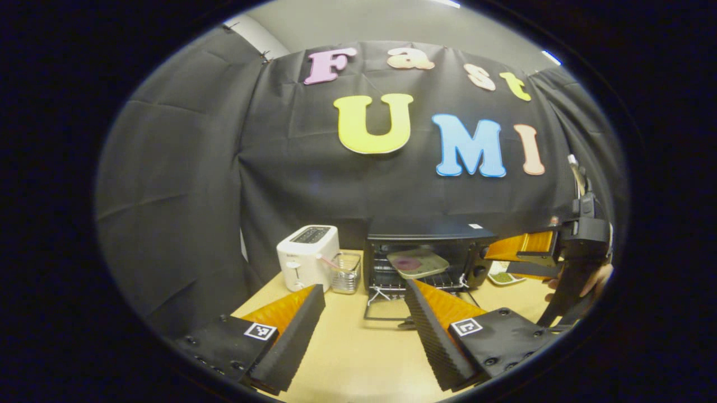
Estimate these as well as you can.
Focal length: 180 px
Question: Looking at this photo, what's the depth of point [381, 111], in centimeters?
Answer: 70.7 cm.

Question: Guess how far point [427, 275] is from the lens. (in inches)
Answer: 17.4 in.

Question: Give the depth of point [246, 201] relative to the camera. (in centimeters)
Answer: 79.9 cm.

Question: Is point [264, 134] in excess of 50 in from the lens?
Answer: Nope.

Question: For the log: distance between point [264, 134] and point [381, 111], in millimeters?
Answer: 588 mm.

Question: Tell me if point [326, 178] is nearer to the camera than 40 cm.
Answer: Nope.

